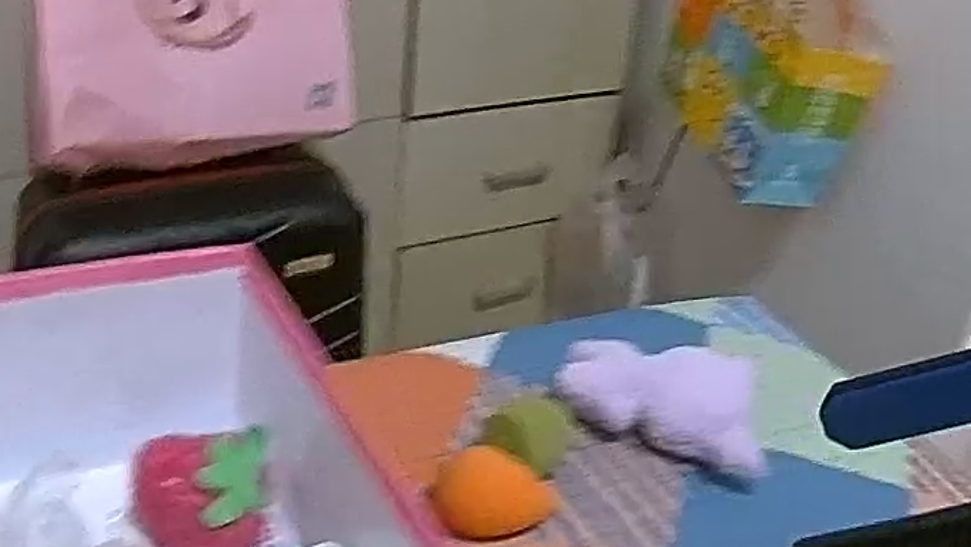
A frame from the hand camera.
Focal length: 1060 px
If a depth image from this camera shows near things brighter, would the green toy at x=533, y=435 appear brighter than the pink tote at x=192, y=30?
yes
Seen from the camera, which direction should I sweep my arm to get from the red strawberry toy at x=199, y=492 over to the purple plush at x=675, y=407: left or right?
right
A scan reads the image's pixels row by row starting from the top. Which does it reach first, the red strawberry toy at x=199, y=492 or the pink tote at x=192, y=30?
the pink tote
In a depth visualization where nearer surfaces are drawn brighter, which would appear darker, the purple plush at x=675, y=407 or the pink tote at x=192, y=30?
the pink tote
Which side of the frame, left or right, would you cut away to lose the red strawberry toy at x=199, y=492 while keeping the orange toy at x=490, y=492?
left
From the camera's view, is it untrue that the orange toy at x=490, y=492 is not to the right of the pink tote at x=192, y=30?
yes
